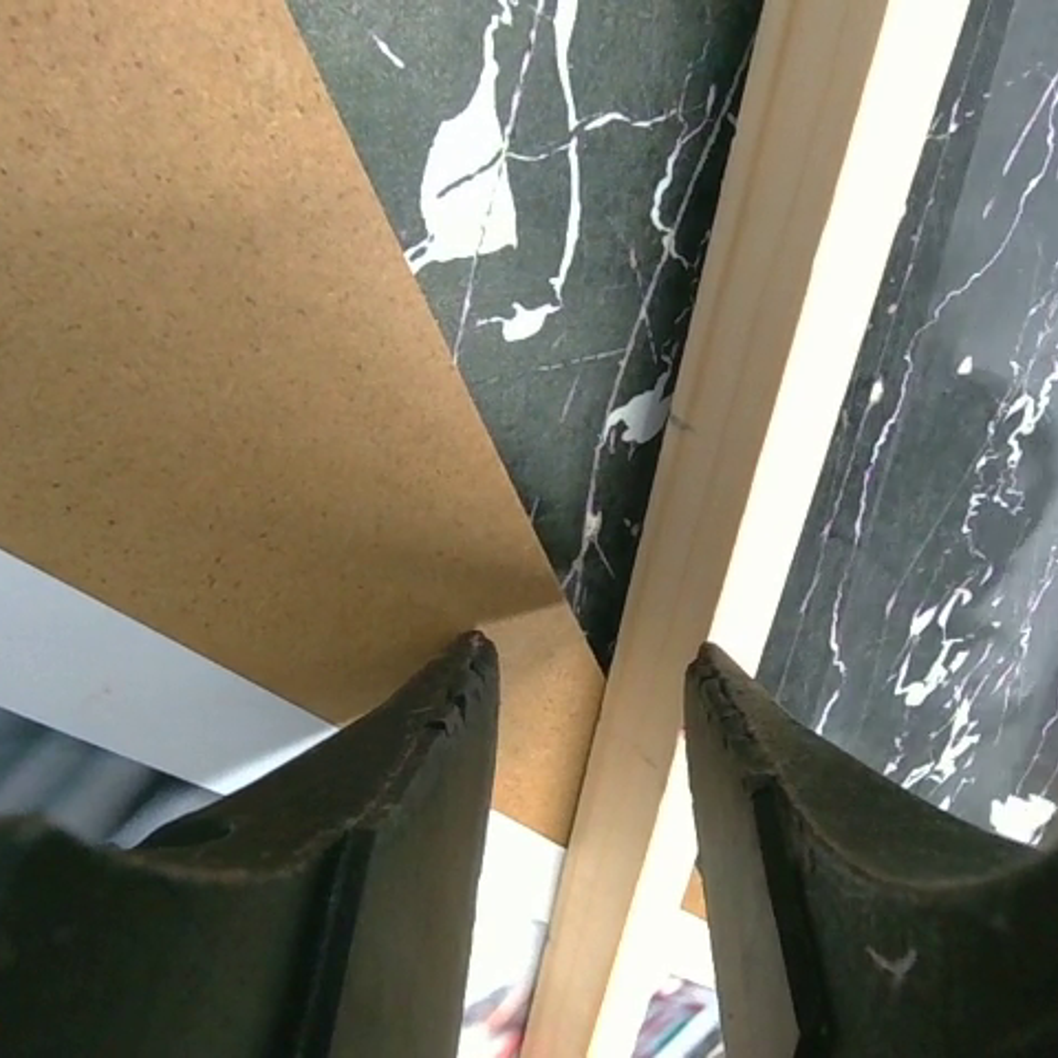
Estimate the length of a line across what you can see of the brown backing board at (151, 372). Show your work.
Actual size ≈ 6.2 cm
Edges: (46, 572), (312, 67)
Size in the image = √((312 − 46)² + (572 − 67)²) = 571 px
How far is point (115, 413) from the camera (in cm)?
10.2
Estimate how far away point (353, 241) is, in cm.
10.6
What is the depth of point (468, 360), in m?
0.128
